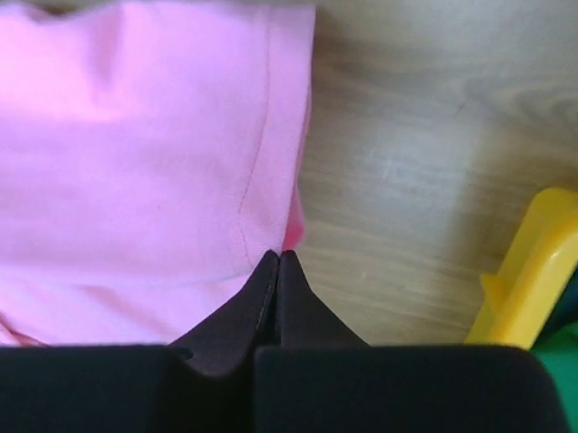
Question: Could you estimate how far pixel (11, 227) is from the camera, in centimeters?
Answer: 26.4 centimeters

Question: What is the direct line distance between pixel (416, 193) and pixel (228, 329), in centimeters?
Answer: 16.7 centimeters

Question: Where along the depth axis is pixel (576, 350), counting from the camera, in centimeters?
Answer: 20.7 centimeters

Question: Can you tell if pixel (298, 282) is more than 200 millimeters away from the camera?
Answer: no

